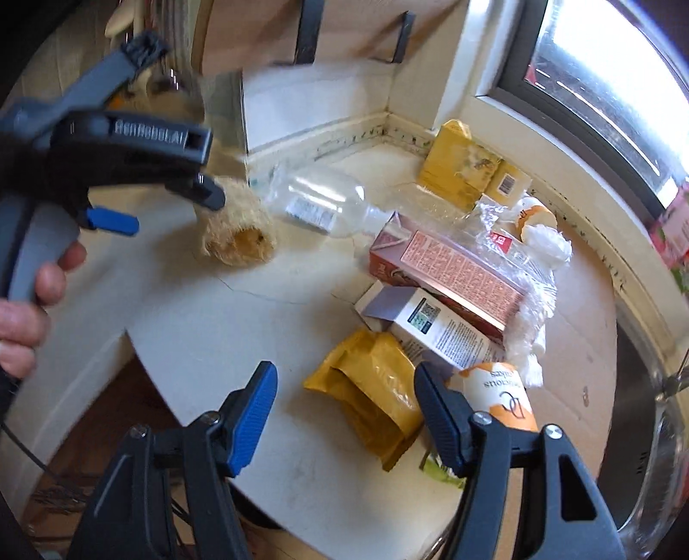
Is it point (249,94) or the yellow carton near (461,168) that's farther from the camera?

yellow carton near (461,168)

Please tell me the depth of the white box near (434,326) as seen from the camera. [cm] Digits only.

16.3

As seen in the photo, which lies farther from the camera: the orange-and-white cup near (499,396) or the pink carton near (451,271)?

pink carton

